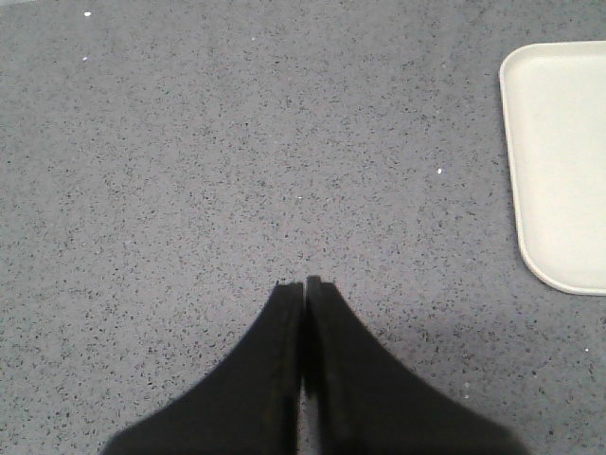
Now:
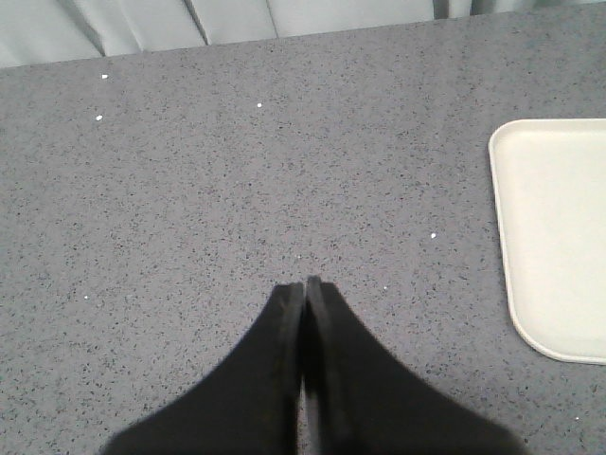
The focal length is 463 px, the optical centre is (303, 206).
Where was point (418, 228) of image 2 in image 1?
[423, 164]
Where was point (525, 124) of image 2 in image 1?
[538, 49]
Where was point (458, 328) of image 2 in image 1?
[465, 264]
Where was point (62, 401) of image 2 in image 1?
[67, 347]
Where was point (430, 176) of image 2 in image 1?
[436, 109]
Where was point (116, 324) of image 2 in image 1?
[116, 270]
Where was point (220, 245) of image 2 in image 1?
[218, 187]
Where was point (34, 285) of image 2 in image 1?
[30, 234]
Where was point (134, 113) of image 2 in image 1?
[121, 52]
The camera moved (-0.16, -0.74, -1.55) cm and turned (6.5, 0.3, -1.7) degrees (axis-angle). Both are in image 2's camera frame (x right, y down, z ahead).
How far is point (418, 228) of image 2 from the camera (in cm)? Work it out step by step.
Same point in image 1: (423, 164)
Lens distortion: small
Corrected for the turn = (423, 164) rotated by (-6.5, -0.3, 1.7) degrees = (420, 220)
Shift in y = 220 - 228 = -8 px, too small to triangulate
Estimated depth ≈ 39.0 cm
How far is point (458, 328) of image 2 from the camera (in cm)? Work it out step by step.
Same point in image 1: (465, 264)
Lens distortion: small
Corrected for the turn = (465, 264) rotated by (-6.5, -0.3, 1.7) degrees = (463, 323)
Shift in x = 463 - 458 = 5 px, too small to triangulate
Estimated depth ≈ 33.7 cm
